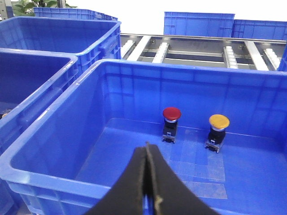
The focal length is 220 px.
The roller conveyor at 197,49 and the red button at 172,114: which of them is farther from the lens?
The roller conveyor.

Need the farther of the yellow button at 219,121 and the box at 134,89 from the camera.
The box.

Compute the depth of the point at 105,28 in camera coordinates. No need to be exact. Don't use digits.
Seven hundred fifty-three millimetres.

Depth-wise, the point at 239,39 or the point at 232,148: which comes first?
The point at 232,148.

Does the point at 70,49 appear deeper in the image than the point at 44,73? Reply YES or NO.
YES.

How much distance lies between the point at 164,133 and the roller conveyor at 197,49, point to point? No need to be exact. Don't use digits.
Seven hundred eighty-seven millimetres.

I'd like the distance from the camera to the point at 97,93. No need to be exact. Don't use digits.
Four hundred sixty-four millimetres.

